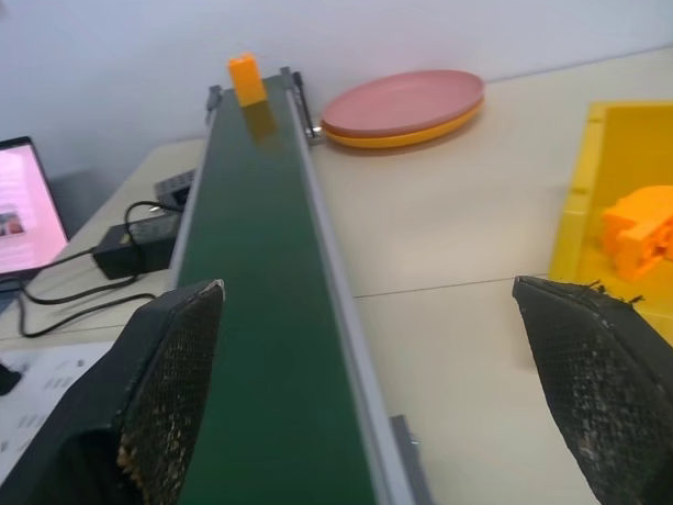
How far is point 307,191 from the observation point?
0.345 meters

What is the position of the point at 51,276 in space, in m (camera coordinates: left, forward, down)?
(0.319, 0.481, 0.026)

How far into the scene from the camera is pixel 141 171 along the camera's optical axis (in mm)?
688

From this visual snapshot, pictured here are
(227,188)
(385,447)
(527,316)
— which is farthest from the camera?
(227,188)

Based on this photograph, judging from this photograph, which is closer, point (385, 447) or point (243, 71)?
point (385, 447)

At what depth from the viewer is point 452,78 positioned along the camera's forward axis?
61.7 cm

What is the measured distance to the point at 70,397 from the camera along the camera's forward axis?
0.061 metres

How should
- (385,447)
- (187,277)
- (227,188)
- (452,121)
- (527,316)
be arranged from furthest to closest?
(452,121)
(227,188)
(187,277)
(385,447)
(527,316)

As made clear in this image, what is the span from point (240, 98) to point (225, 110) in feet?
0.093

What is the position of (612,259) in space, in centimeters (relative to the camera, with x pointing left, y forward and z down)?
(-19.6, 30.8, 0.5)

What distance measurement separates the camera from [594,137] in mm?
293

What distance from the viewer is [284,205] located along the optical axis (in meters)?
0.333

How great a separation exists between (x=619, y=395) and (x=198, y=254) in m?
0.268

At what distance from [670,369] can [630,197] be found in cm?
30.1

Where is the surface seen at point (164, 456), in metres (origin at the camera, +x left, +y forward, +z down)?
(0.027, 0.068, 0.032)

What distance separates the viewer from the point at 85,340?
0.372 meters

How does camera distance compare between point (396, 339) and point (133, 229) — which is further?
point (133, 229)

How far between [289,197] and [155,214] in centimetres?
27.0

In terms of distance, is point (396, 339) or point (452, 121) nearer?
point (396, 339)

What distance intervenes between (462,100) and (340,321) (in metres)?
0.443

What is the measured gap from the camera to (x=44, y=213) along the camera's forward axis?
2.615 ft

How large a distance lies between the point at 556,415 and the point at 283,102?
1.736 feet

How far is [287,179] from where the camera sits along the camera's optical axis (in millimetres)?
370
